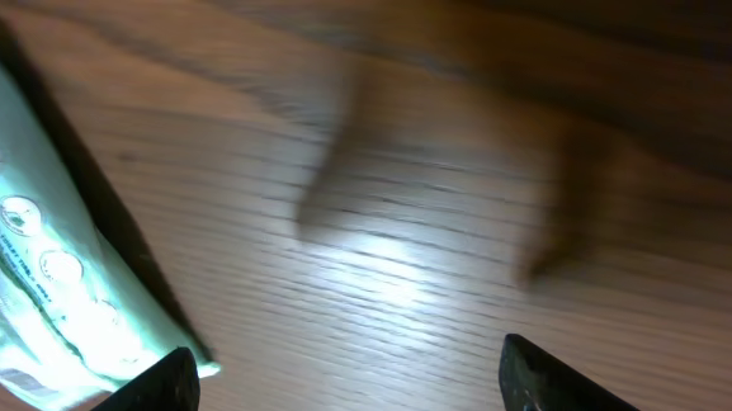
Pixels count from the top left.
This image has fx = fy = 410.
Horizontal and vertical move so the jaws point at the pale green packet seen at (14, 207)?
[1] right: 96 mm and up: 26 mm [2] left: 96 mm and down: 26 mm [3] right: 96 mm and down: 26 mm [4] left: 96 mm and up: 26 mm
[4]
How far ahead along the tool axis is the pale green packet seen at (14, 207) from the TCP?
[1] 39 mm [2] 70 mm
[1]
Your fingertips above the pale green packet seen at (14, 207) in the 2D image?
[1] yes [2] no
[2]
